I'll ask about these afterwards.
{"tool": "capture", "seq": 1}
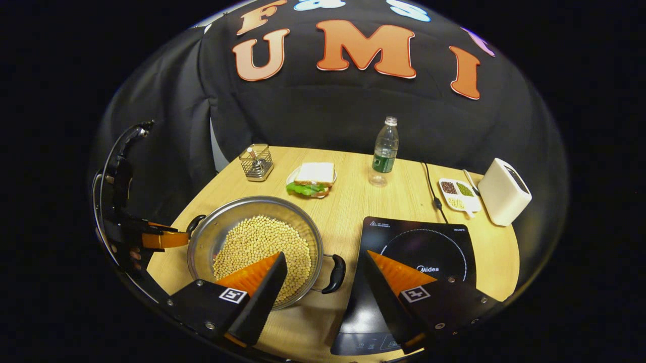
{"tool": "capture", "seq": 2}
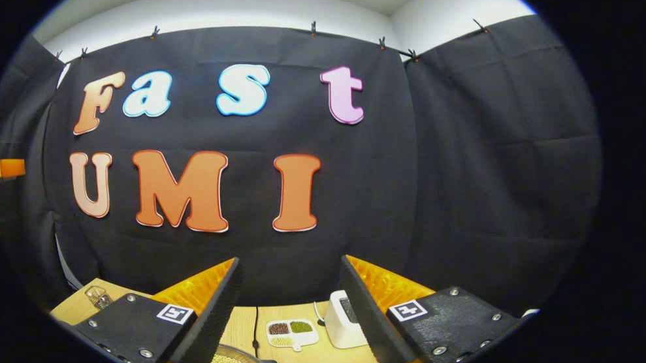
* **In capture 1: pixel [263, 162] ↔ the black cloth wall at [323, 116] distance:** 0.310 m
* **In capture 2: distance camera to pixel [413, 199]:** 0.856 m
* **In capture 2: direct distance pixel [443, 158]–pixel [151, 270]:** 1.261 m
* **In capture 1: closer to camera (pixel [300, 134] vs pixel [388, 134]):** Pixel [388, 134]
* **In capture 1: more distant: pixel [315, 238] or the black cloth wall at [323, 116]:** The black cloth wall at [323, 116]
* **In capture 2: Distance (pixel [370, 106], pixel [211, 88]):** 0.608 m
